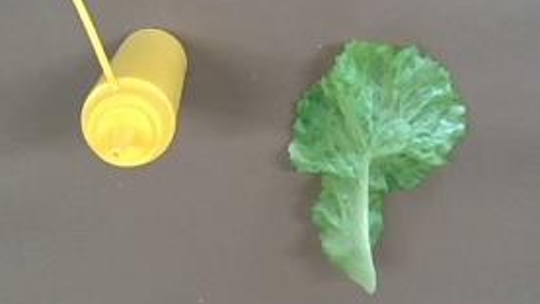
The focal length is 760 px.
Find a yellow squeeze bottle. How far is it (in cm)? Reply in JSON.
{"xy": [131, 106], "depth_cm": 36.7}
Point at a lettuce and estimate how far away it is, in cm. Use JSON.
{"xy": [383, 119], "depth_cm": 51.3}
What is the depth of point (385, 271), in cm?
57.1
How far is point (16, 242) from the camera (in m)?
0.55
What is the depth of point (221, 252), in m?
0.56
